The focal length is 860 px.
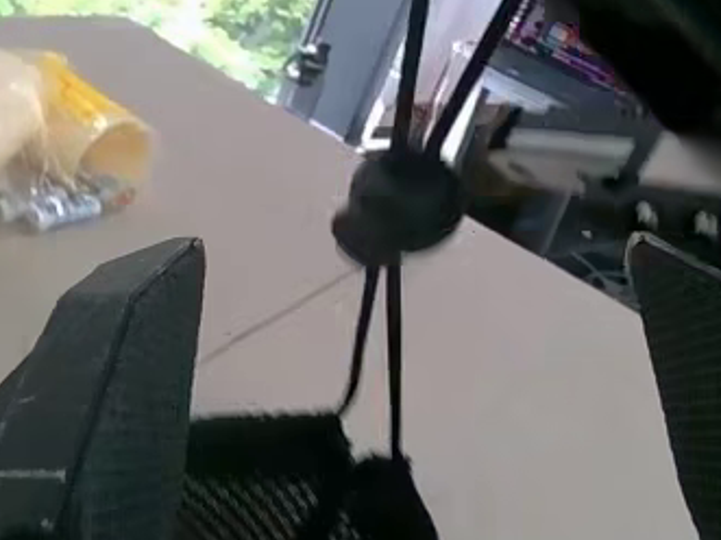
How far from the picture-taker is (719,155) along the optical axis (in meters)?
0.10

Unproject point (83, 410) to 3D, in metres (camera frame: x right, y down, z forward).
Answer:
(-0.021, 0.010, 0.065)

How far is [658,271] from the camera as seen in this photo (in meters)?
0.09

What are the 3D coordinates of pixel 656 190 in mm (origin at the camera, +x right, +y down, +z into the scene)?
(36, -10, 106)

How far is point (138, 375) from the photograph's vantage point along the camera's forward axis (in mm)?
74

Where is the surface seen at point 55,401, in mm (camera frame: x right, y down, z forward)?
(-23, 10, 66)

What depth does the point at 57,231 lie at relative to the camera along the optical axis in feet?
1.44

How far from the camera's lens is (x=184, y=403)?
0.289 feet

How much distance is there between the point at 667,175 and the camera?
0.340 feet

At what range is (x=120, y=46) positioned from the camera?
29.09 inches

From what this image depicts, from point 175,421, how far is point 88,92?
0.41 m

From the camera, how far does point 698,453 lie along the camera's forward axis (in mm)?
86

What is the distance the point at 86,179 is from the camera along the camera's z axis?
427 mm
